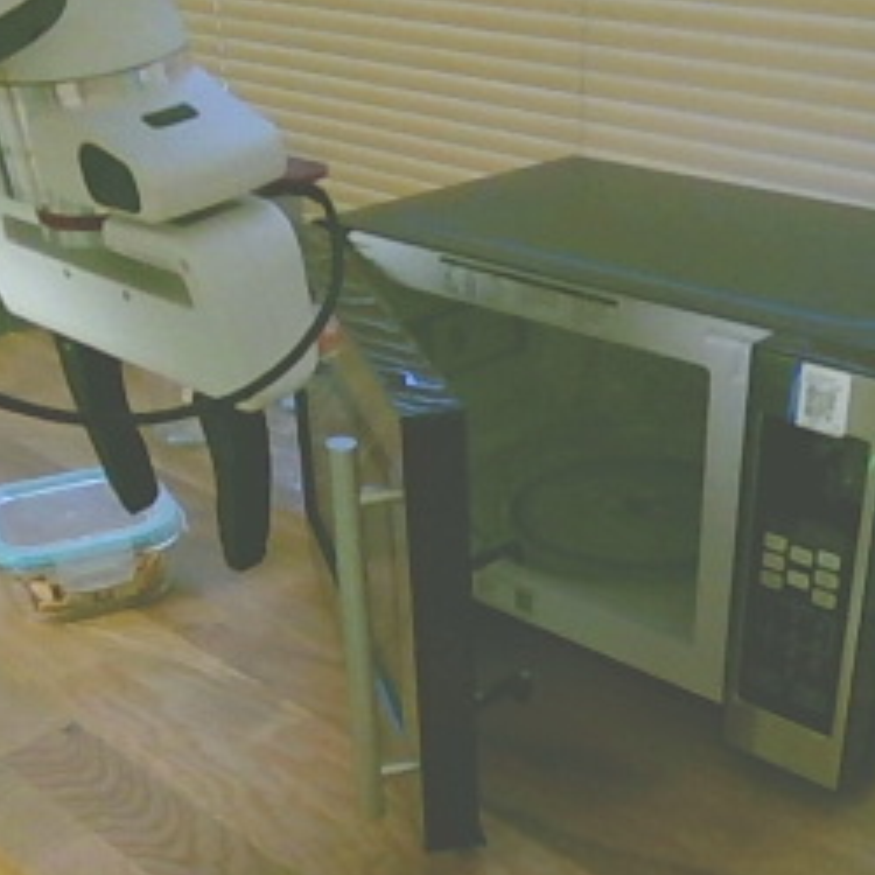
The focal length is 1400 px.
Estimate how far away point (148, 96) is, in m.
0.529
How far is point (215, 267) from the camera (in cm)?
51.8
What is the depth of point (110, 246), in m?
0.571
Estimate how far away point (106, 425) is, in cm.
66.2
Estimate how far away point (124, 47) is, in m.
0.517
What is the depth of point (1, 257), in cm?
63.4
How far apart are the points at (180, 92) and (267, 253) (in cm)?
7.2
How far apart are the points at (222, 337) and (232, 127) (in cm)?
7.8
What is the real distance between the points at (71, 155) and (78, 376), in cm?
15.1
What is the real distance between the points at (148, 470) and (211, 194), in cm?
20.6
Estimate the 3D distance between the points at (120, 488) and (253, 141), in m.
0.216
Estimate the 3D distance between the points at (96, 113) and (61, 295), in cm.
11.4
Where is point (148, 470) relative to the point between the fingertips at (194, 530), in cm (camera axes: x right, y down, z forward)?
-2.6, -3.0, 1.7
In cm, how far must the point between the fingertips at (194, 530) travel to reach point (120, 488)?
4.4
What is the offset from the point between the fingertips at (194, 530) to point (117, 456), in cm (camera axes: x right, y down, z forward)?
-3.7, -3.5, 0.0
